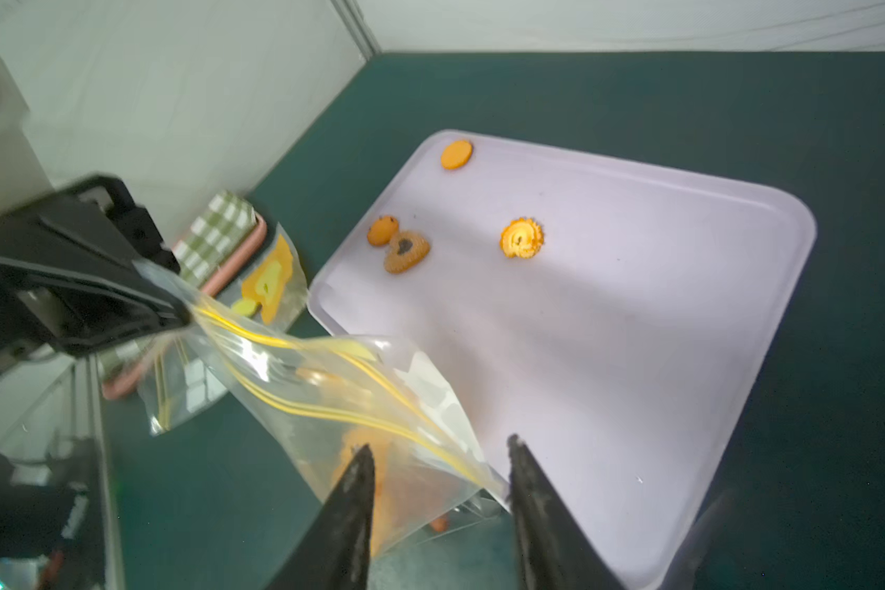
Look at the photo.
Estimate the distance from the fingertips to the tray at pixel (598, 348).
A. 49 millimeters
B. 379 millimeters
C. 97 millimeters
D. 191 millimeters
D

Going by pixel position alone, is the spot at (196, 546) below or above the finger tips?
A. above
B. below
B

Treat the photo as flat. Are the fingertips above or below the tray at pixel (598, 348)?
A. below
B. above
A

